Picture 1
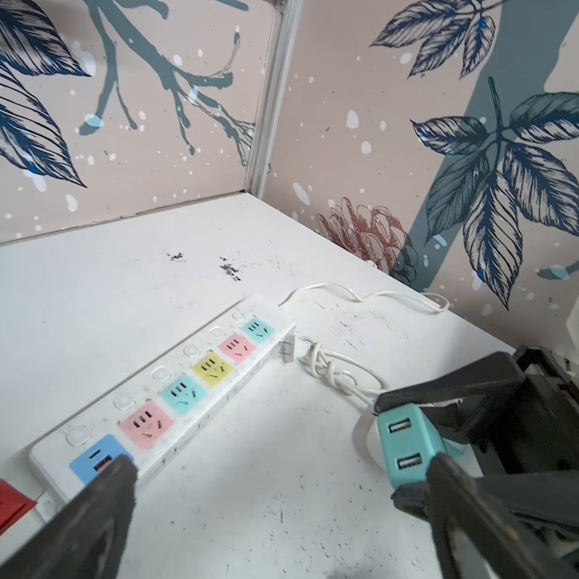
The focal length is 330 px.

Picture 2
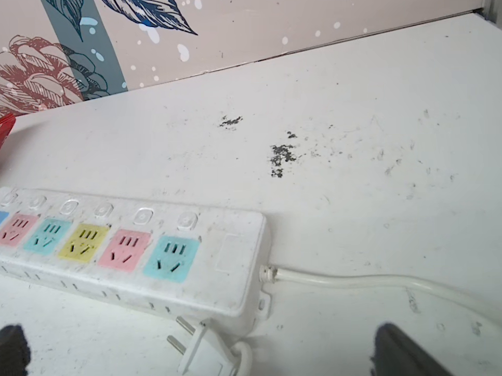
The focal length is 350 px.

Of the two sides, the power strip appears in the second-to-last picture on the left.
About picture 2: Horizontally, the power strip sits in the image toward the left.
